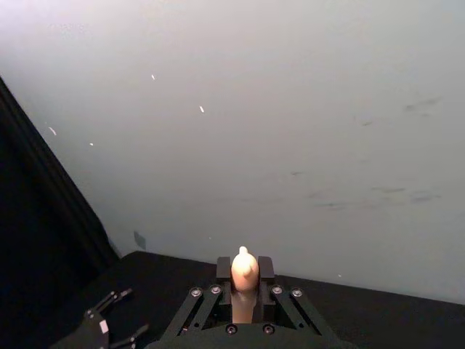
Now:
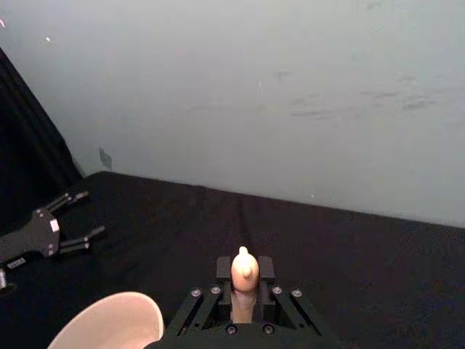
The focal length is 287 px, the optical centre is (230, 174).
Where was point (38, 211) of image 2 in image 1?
[89, 312]
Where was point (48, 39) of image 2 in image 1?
[91, 144]
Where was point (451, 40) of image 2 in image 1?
[440, 149]
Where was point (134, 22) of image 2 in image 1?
[165, 133]
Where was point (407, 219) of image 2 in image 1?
[440, 301]
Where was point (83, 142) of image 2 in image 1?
[120, 226]
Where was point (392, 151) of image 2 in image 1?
[410, 237]
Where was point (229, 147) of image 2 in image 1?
[256, 233]
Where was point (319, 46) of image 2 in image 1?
[326, 153]
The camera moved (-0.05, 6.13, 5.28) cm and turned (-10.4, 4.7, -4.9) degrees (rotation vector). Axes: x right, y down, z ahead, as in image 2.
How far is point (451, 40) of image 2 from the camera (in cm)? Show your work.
In image 1: (440, 149)
Lens distortion: small
Without the rotation = (440, 149) rotated by (10.4, -4.7, 4.9) degrees = (414, 115)
Parallax in y = 115 - 40 = 75 px
Pixels from centre = 115 - 174 = -59 px
Depth = (focal length * move down - pixels from centre * move ahead) / parallax = (287 * 6.13 - (-59) * 5.28) / 75 = (1759.31 - (-311.52)) / 75 = 2070.83 / 75 = 27.6 cm
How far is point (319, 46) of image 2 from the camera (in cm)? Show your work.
In image 1: (326, 153)
Lens distortion: small
Without the rotation = (326, 153) rotated by (10.4, -4.7, 4.9) degrees = (306, 108)
Parallax in y = 108 - 46 = 62 px
Pixels from centre = 108 - 174 = -66 px
Depth = (focal length * move down - pixels from centre * move ahead) / parallax = (287 * 6.13 - (-66) * 5.28) / 62 = (1759.31 - (-348.48)) / 62 = 2107.79 / 62 = 34.0 cm
